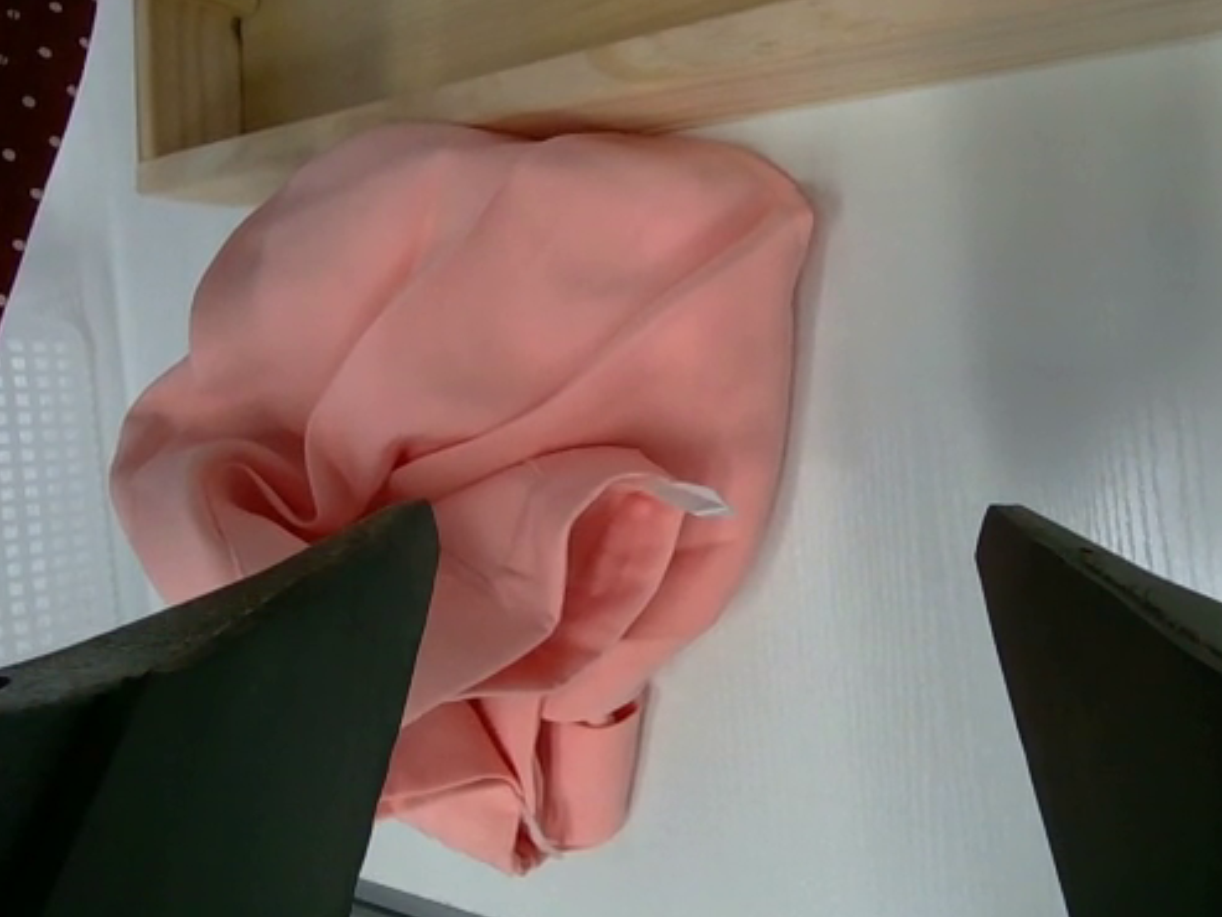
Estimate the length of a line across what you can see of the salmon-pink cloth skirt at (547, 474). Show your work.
Actual size ≈ 22.5 cm
Endpoints: (196, 302), (743, 571)
Apparent size = √((743 − 196)² + (571 − 302)²) = 610 px
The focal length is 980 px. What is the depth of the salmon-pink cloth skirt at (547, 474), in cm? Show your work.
Depth = focal length × actual size ÷ apparent size = 980 × 22.5 ÷ 610 = 36.1 cm
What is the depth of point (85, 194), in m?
0.600
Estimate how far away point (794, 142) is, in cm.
33.5
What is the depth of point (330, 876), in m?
0.112
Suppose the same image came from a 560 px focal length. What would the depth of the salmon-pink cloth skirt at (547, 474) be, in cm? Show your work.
Depth = focal length × actual size ÷ apparent size = 560 × 22.5 ÷ 610 = 20.7 cm
